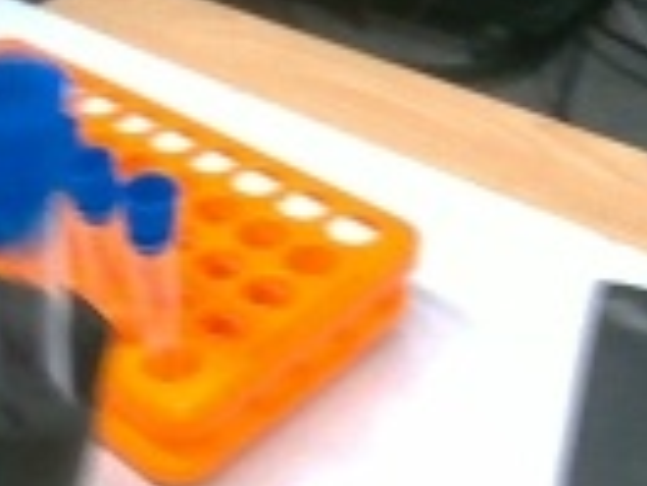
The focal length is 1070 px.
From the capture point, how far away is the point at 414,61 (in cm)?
171.4

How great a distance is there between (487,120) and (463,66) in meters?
1.22

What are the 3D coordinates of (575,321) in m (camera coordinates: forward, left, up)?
(0.421, -0.090, -0.030)

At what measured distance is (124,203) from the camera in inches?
11.27

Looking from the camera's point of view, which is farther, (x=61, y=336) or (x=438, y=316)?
(x=438, y=316)

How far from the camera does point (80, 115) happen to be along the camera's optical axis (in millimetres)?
446

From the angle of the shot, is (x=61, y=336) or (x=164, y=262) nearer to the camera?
(x=61, y=336)

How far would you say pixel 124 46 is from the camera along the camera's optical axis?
58.5cm

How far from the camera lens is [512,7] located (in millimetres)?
1712

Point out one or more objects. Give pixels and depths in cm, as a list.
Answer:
- tube (12, 233): 12.0 cm

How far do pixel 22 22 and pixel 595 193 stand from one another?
331 millimetres

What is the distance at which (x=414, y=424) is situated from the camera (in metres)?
0.38

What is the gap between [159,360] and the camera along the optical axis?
13.10 inches

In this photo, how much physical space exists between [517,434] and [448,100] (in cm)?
24.9

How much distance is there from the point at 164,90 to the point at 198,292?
0.702ft

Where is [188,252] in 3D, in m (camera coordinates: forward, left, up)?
(0.371, 0.048, -0.003)

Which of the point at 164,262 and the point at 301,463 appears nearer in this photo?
the point at 164,262

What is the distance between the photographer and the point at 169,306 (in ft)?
1.02
